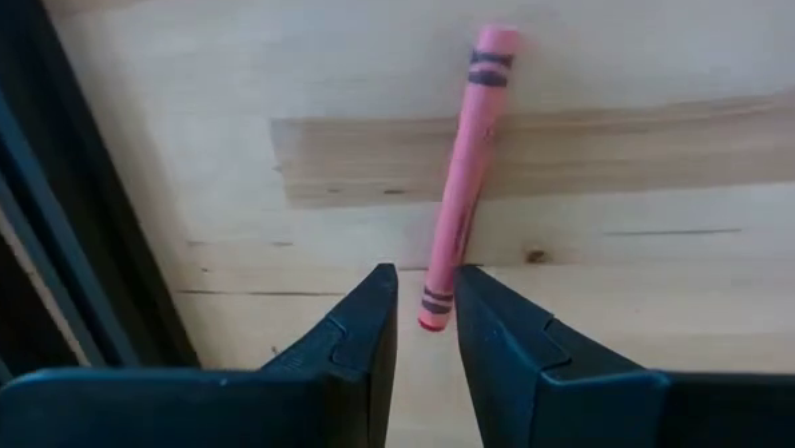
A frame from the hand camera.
Q1. Camera-to-dark frame rail at (x=55, y=207) range?
A1. about 11.1 cm

Q2. Is the robot's tool lined up with the pink crayon at (x=468, y=167), allowing 2 cm of error? (yes/no)
A2. no

Q3. Follow the gripper's pointing line: does it get within 5 cm of the dark frame rail at (x=55, y=207)? (yes/no)
A3. no

